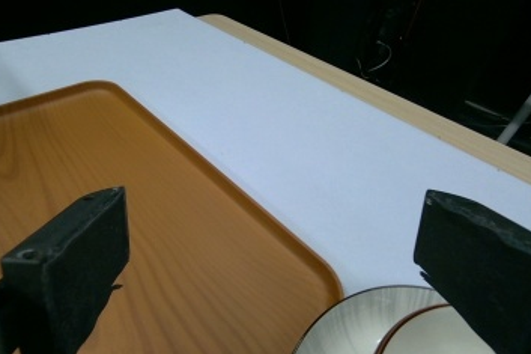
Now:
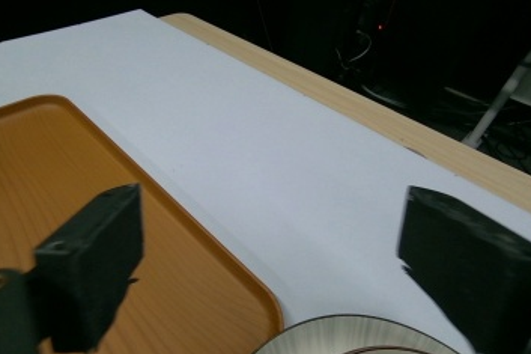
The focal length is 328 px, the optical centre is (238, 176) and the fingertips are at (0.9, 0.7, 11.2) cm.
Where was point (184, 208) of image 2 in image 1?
[238, 186]
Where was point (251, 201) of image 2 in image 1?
[299, 184]
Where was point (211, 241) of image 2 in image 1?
[266, 217]
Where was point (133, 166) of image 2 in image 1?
[184, 147]
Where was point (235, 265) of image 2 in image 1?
[291, 240]
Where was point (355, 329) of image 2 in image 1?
[417, 298]
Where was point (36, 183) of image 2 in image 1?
[93, 159]
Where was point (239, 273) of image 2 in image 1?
[296, 247]
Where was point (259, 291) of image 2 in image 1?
[316, 265]
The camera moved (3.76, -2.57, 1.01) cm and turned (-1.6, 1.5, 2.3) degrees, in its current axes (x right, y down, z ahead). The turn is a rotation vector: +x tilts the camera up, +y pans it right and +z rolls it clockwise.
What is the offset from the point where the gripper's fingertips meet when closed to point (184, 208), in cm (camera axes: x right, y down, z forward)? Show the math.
In image 1: (238, 186)
Lens distortion: small
With the camera's turn undone = (238, 186) rotated by (1.6, -1.5, -2.3) degrees = (230, 177)
Parallax in x = 230 - 184 = 46 px
Pixels from centre = 230 - 238 = -8 px
Depth = (focal length * move right - pixels from centre * move ahead) / parallax = (328 * 3.76 - (-8) * 1.01) / 46 = (1233.28 - (-8.08)) / 46 = 1241.36 / 46 = 27.0 cm
Right of the camera = (x - centre x) * depth / focal length = (184 - 238) * 27.0 / 328 = -4.4 cm
Down from the camera = (y - centre y) * depth / focal length = (208 - 176) * 27.0 / 328 = 2.6 cm
Offset = (right, down, depth) - fingertips = (-4.4, 2.6, 27.0) - (0.9, 0.7, 11.2) = (-5.3, 1.9, 15.8) cm
Would the fingertips close on that exact spot? no
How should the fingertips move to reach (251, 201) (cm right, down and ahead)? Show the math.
In image 1: (299, 184)
Lens distortion: small
With the camera's turn undone = (299, 184) rotated by (1.6, -1.5, -2.3) degrees = (290, 173)
Parallax in x = 290 - 251 = 39 px
Pixels from centre = 290 - 238 = 52 px
Depth = (focal length * move right - pixels from centre * move ahead) / parallax = (328 * 3.76 - 52 * 1.01) / 39 = (1233.28 - 52.52) / 39 = 1180.76 / 39 = 30.3 cm
Right of the camera = (x - centre x) * depth / focal length = (251 - 238) * 30.3 / 328 = 1.2 cm
Down from the camera = (y - centre y) * depth / focal length = (201 - 176) * 30.3 / 328 = 2.3 cm
Offset = (right, down, depth) - fingertips = (1.2, 2.3, 30.3) - (0.9, 0.7, 11.2) = (0.3, 1.6, 19.1) cm
Would the fingertips close on that exact spot? no
